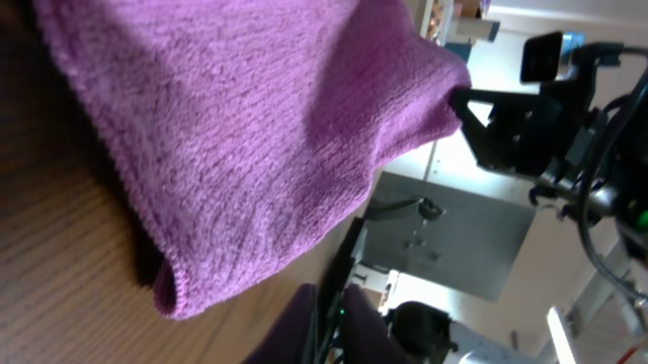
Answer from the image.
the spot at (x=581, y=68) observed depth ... 266 mm
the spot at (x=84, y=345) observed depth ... 95 mm
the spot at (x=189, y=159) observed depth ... 106 mm
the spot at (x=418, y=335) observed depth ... 392 mm
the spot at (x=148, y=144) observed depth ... 88 mm
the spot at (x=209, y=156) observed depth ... 116 mm
